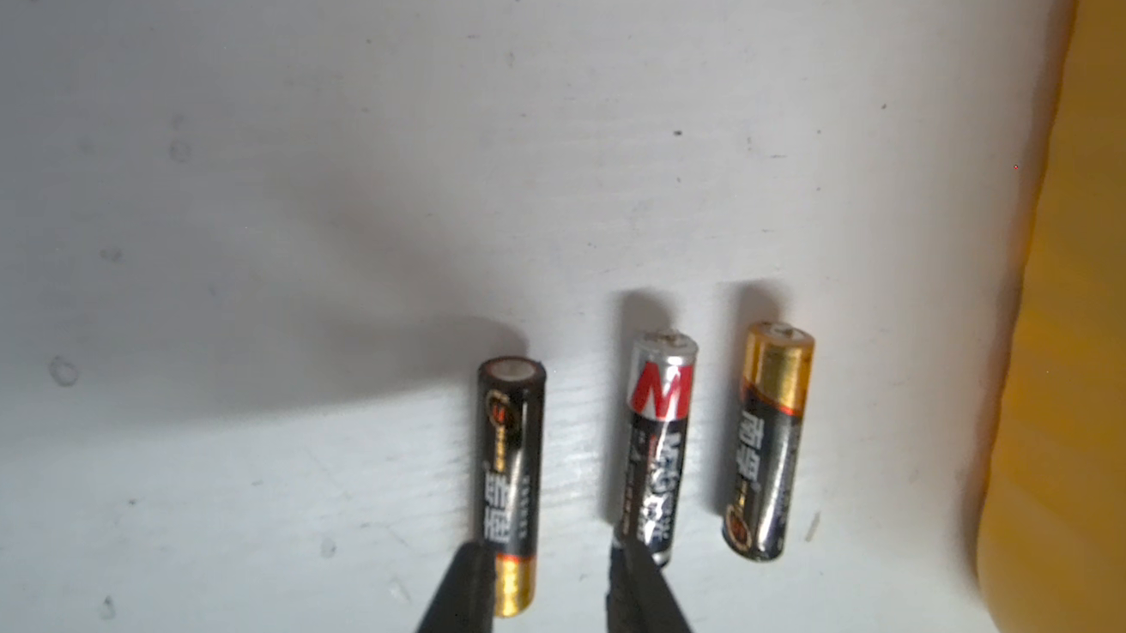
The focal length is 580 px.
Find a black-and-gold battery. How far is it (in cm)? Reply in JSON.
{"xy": [512, 491], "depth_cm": 11.4}
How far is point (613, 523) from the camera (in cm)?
13.5
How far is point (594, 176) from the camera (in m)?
0.117
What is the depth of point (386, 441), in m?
0.121
